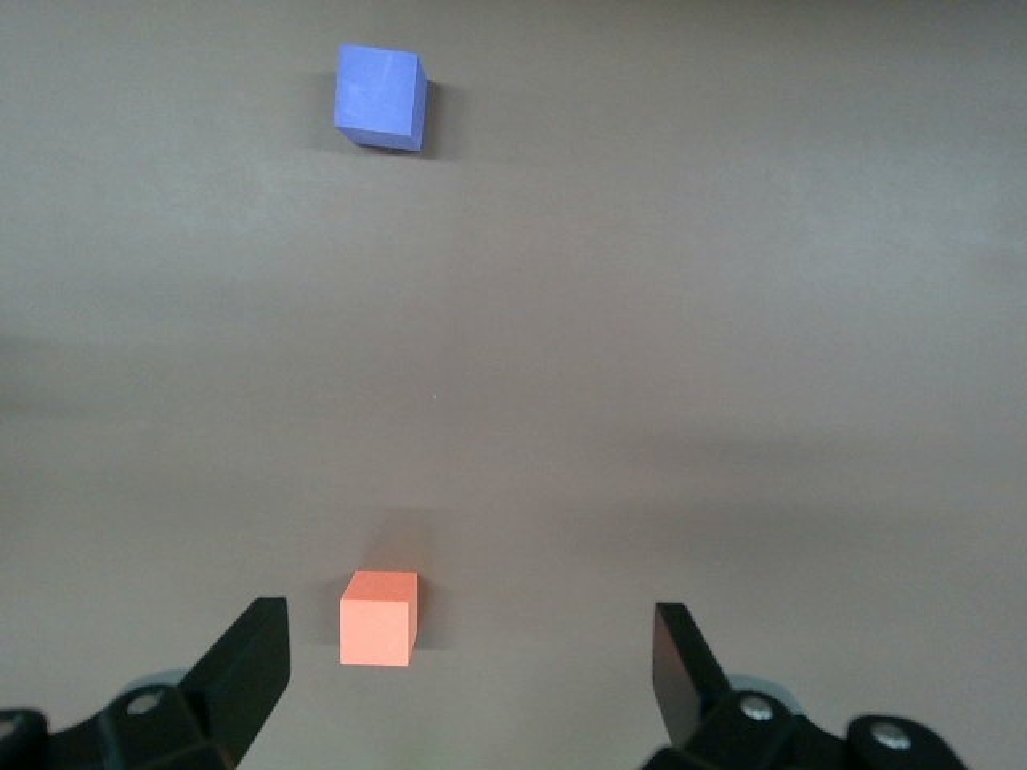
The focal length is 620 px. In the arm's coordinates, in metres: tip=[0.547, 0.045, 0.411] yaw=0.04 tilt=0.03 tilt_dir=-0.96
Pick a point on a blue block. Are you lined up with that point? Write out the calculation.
Blue block: pixel (379, 81)
Going straight down, the gripper lands at: (493, 388)
Gap right in the image: about -0.080 m
Gap up in the image: about 0.247 m
Image right, in the arm's axes = (cos(yaw), sin(yaw)) = (cos(0.04), sin(0.04)) = (0.999, 0.040)
Image up, in the arm's axes = (-sin(yaw), cos(yaw)) = (-0.040, 0.999)
Move = gap right * image right + gap up * image up = -0.080 * (0.999, 0.040) + 0.247 * (-0.040, 0.999) = (-0.090, 0.244) m
Goal = tip + move = (0.547, 0.045) + (-0.090, 0.244) = (0.457, 0.289) m
Length of the move = sqrt((-0.090)^2 + 0.244^2) = 0.260 m
Lined up (within 0.02 m)? 0.260 >= 0.02, so no
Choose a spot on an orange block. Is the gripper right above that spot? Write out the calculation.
Orange block: pixel (379, 600)
Going straight down, the gripper lands at: (493, 388)
Gap right in the image: about -0.104 m
Gap up in the image: about -0.183 m
Image right, in the arm's axes = (cos(yaw), sin(yaw)) = (cos(0.04), sin(0.04)) = (0.999, 0.040)
Image up, in the arm's axes = (-sin(yaw), cos(yaw)) = (-0.040, 0.999)
Move = gap right * image right + gap up * image up = -0.104 * (0.999, 0.040) + (-0.183) * (-0.040, 0.999) = (-0.097, -0.187) m
Goal = tip + move = (0.547, 0.045) + (-0.097, -0.187) = (0.450, -0.142) m
Length of the move = sqrt((-0.097)^2 + (-0.187)^2) = 0.211 m
Lined up (within 0.02 m)? 0.211 >= 0.02, so no
